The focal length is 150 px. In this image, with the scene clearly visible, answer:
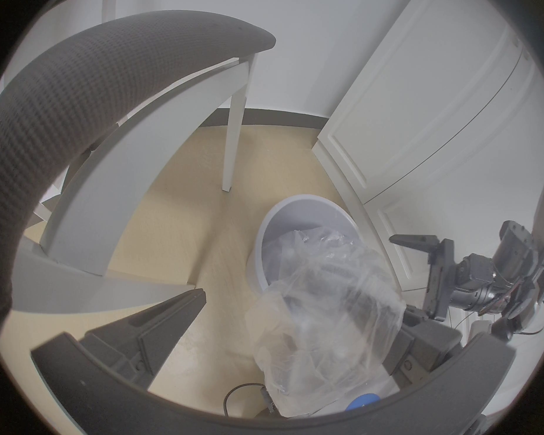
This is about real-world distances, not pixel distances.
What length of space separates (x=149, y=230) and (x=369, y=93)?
868 millimetres

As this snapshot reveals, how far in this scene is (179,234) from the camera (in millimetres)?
398

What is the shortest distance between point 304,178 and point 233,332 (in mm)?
624

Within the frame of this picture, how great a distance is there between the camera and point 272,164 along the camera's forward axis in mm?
629

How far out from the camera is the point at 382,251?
0.536 metres

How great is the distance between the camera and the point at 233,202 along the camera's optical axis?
498mm

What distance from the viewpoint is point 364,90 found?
404mm

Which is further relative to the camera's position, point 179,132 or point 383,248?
point 383,248

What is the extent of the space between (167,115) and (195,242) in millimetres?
387

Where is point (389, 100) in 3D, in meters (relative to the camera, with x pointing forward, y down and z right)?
(0.344, -0.393, 0.395)

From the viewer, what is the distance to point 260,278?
0.639 feet

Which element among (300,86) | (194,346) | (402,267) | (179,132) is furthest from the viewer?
(300,86)

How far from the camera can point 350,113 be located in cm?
49.5

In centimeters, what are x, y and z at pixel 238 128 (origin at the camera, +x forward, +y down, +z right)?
(30.8, -20.0, -7.6)

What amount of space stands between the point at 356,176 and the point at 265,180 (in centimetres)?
37.4

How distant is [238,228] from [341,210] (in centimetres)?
30.3

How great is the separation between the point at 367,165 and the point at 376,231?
26.4 centimetres

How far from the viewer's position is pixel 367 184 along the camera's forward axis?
1.739 ft

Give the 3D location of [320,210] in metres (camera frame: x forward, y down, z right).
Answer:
(0.309, -0.014, 0.102)

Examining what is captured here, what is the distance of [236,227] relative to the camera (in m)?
0.465

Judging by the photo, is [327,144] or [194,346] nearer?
[194,346]

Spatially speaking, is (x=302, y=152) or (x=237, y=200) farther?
(x=302, y=152)

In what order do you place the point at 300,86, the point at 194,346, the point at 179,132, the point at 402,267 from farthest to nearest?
1. the point at 300,86
2. the point at 402,267
3. the point at 194,346
4. the point at 179,132
